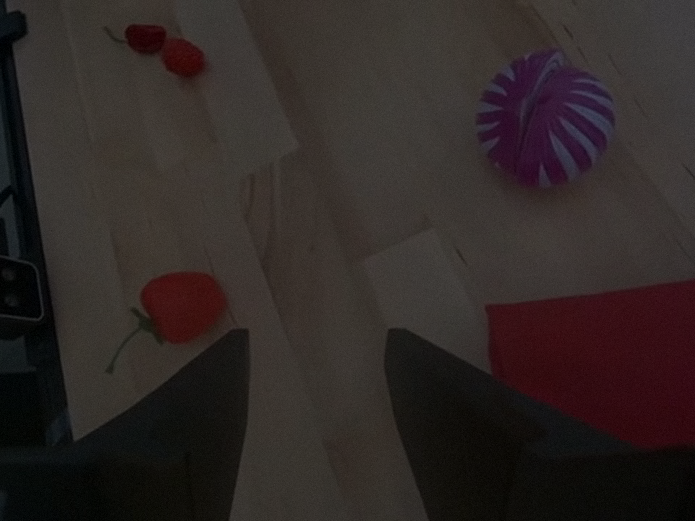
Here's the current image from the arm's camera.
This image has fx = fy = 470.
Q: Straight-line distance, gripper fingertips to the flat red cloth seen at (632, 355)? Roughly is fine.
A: around 0.14m
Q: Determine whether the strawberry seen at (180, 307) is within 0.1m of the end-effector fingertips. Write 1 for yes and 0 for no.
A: 0
